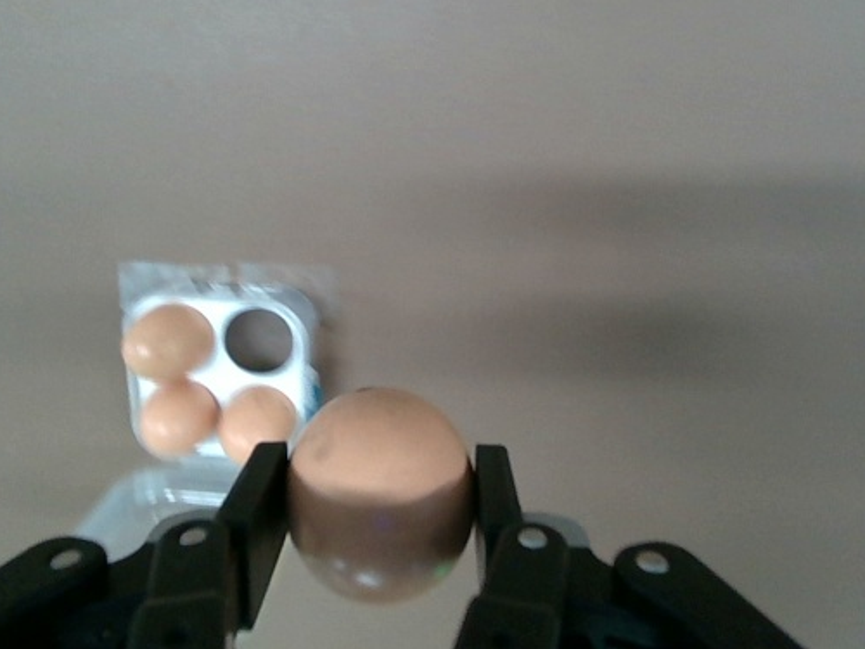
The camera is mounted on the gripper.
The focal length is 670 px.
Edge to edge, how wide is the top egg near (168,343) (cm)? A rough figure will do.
5 cm wide.

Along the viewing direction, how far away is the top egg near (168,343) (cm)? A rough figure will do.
About 34 cm.

